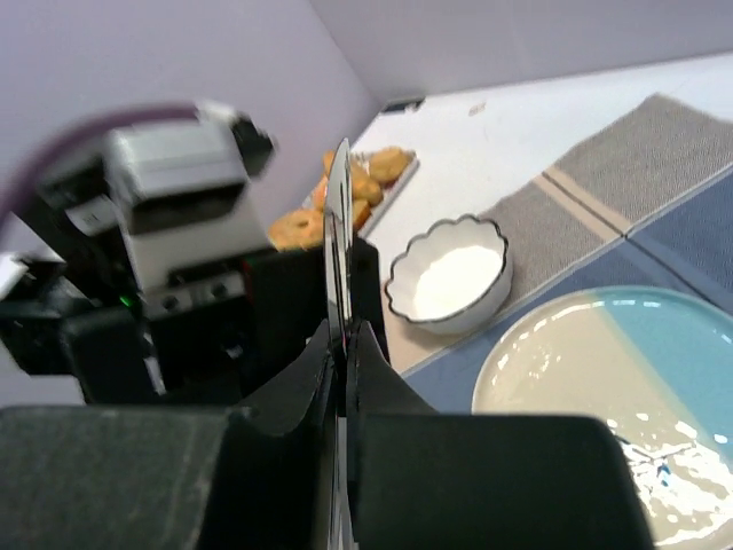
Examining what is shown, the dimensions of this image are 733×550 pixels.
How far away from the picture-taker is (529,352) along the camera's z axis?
0.39 metres

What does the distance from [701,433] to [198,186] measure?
1.090 ft

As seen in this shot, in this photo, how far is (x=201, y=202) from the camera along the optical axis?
6.44 inches

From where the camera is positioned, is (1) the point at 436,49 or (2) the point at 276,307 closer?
(2) the point at 276,307

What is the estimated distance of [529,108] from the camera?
0.63 meters

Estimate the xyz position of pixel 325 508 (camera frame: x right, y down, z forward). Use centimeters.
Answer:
(-0.7, 3.7, 7.4)

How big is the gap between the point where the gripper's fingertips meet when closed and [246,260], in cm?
7.1

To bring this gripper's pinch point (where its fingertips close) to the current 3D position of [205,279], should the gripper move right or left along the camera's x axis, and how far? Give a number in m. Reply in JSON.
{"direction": "left", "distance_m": 0.063}

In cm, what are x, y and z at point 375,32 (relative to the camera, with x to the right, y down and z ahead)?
(1.4, -44.4, 79.4)

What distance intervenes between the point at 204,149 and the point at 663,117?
51.0 centimetres

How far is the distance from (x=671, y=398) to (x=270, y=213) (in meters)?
0.72

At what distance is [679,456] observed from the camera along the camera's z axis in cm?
28.6

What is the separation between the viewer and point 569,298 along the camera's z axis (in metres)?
0.40

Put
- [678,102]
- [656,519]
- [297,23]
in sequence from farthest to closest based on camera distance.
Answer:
[297,23], [678,102], [656,519]

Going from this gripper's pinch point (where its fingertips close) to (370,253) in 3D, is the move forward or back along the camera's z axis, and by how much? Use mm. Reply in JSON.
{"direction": "forward", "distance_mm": 64}

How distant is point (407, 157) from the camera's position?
0.70 metres

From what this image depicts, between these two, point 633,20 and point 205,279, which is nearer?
point 205,279

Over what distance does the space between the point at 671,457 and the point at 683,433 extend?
0.02 meters

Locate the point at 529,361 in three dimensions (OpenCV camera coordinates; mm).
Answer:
(141, 69, 387)

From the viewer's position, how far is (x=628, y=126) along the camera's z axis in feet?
1.63

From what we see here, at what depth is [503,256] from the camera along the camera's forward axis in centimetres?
43.0

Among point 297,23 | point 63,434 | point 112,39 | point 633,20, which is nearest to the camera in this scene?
point 63,434

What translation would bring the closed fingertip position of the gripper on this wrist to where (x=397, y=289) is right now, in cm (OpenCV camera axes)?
(4.1, -0.8, 35.7)

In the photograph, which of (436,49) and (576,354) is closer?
(576,354)

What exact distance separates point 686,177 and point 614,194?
6.1 cm

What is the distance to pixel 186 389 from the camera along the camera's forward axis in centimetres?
19.7

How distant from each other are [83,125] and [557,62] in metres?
0.69
